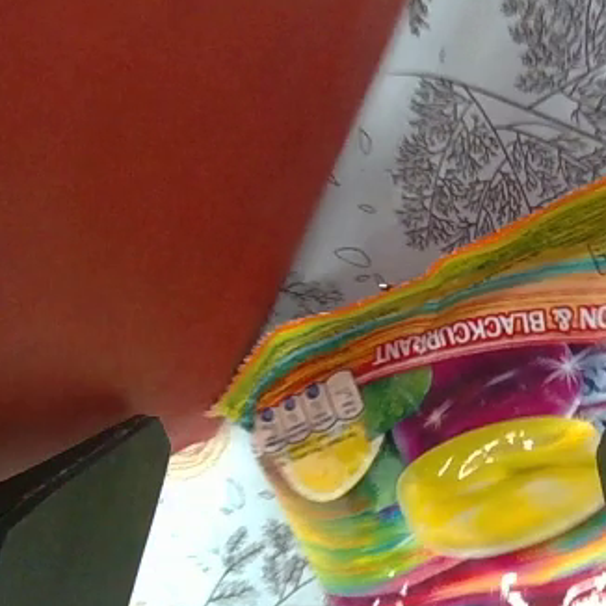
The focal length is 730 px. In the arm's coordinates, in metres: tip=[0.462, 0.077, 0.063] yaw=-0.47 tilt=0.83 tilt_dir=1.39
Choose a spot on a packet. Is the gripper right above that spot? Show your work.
Packet: at (428, 417)
Where the gripper would land: (415, 410)
Error right in the image ≈ 0.003 m
Error up in the image ≈ -0.002 m
Image right, in the arm's axes = (cos(yaw), sin(yaw)) = (cos(-0.47), sin(-0.47)) = (0.892, -0.453)
Image up, in the arm's axes = (-sin(yaw), cos(yaw)) = (0.453, 0.892)
Move = error right × image right + error up × image up = 0.003 × (0.892, -0.453) + (-0.002) × (0.453, 0.892) = (0.002, -0.003) m
Target = tip + move = (0.462, 0.077) + (0.002, -0.003) = (0.464, 0.074) m
Distance to move = √(0.002² + (-0.003)²) = 0.004 m
Lined up (within 0.02 m)? 0.004 < 0.02, so yes
